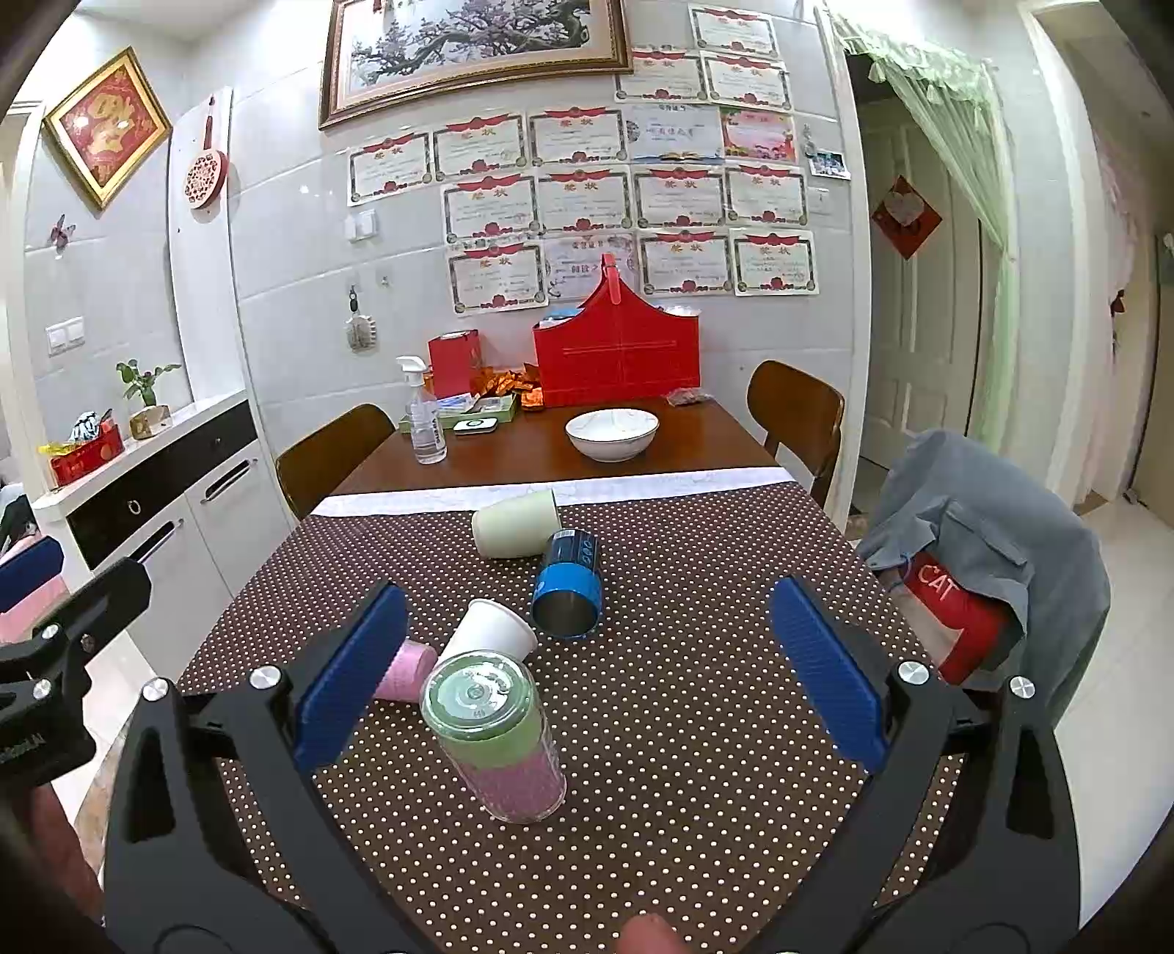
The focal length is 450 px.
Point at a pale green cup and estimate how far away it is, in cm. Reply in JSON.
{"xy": [514, 523], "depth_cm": 53.1}
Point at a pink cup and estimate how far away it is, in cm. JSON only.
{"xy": [408, 668], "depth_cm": 33.4}
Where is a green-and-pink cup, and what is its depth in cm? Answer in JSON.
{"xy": [496, 738], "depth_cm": 19.7}
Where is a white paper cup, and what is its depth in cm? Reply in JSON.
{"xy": [489, 632], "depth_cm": 36.1}
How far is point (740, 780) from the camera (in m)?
0.261
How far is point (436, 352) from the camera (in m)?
1.161
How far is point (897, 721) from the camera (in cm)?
5.6
